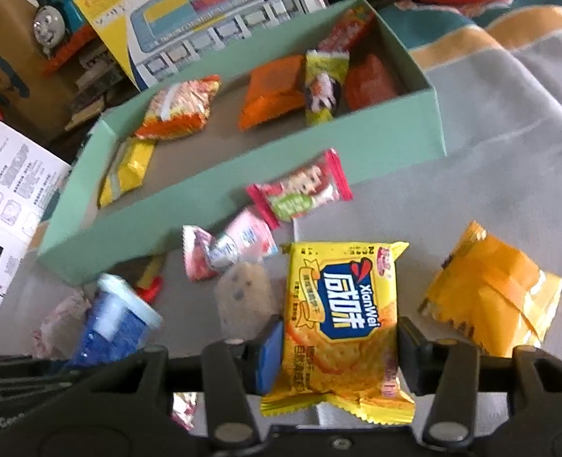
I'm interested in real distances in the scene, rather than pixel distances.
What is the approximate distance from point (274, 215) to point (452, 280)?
5.29 inches

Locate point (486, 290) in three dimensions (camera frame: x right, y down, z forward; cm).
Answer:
(9.4, 2.9, 14.8)

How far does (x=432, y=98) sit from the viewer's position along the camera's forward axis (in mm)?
203

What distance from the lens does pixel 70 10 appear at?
54.3 cm

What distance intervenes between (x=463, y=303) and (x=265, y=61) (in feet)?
1.20

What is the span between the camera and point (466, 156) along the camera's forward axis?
0.23m

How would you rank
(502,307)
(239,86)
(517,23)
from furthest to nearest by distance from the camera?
(239,86) > (517,23) > (502,307)

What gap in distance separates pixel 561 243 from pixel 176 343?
0.26 meters

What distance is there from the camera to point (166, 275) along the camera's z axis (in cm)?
29.0

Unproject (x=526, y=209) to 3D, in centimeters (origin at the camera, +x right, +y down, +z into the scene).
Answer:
(14.8, -1.2, 18.5)

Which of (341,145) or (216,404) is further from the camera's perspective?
(341,145)

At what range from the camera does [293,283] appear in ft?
0.49

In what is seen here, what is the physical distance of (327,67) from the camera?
0.31 m

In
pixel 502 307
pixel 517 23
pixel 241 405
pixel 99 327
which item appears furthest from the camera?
pixel 517 23

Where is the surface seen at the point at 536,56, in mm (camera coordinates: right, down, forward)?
(235, -170, 257)

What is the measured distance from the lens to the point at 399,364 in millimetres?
122

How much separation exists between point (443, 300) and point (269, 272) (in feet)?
0.39

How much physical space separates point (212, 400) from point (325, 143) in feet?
0.63

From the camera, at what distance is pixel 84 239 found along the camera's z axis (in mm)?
292

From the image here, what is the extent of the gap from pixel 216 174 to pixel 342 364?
16.3 cm

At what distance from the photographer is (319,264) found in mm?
152

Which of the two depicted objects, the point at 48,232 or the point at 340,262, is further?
the point at 48,232

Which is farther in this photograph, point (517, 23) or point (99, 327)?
point (517, 23)
